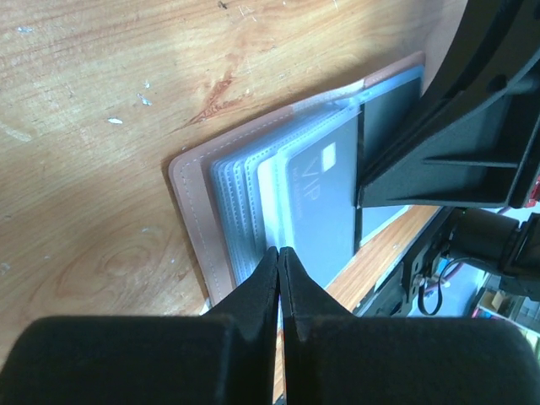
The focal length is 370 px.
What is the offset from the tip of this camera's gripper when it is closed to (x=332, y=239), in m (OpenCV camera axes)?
(0.028, -0.001, 0.036)

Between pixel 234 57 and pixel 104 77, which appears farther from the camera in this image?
pixel 234 57

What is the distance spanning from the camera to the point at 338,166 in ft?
0.557

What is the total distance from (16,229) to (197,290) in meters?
0.074

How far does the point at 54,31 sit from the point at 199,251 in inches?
3.42

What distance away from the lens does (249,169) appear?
128 millimetres

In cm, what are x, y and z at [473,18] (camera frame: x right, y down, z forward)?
(10.3, -9.2, 17.9)

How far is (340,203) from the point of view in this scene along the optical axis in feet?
0.593

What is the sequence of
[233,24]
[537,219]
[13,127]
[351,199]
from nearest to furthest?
1. [13,127]
2. [233,24]
3. [351,199]
4. [537,219]

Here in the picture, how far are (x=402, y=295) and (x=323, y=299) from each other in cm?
30.8

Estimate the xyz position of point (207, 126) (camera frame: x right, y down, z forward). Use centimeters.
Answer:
(-2.2, -2.7, 13.0)

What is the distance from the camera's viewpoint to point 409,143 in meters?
0.175

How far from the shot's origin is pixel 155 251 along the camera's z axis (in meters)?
0.132

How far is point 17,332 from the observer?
0.346 ft

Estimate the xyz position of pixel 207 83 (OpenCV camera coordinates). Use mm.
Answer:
(-21, -40, 125)

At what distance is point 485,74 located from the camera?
16.5 cm

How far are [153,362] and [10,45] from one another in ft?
0.287

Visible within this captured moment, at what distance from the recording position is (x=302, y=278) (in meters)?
0.104

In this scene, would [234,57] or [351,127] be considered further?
[351,127]

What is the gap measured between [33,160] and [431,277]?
0.376m

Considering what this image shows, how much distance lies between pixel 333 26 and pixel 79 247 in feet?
0.445

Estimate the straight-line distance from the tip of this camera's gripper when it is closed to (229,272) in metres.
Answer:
0.027

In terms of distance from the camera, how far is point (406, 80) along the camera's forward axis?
195mm

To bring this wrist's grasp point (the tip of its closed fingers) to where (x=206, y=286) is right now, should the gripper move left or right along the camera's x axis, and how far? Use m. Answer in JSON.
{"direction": "left", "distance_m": 0.031}

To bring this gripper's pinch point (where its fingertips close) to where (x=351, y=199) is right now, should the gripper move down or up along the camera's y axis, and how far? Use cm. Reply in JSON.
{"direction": "up", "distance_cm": 2.2}

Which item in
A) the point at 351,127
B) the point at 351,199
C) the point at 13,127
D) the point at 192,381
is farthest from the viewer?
the point at 351,199

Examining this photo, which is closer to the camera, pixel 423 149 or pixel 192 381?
pixel 192 381
